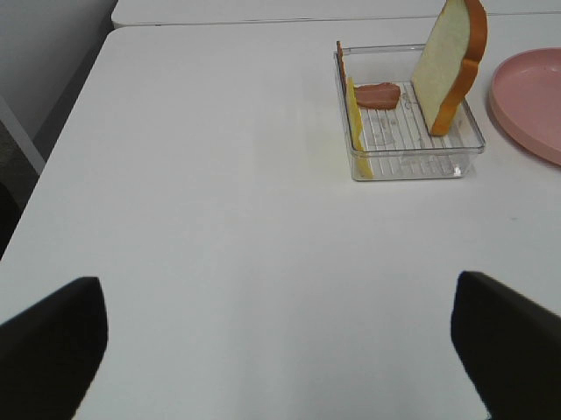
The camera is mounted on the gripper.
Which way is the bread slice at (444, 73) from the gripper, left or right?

Right

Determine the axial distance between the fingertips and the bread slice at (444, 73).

15.2 inches

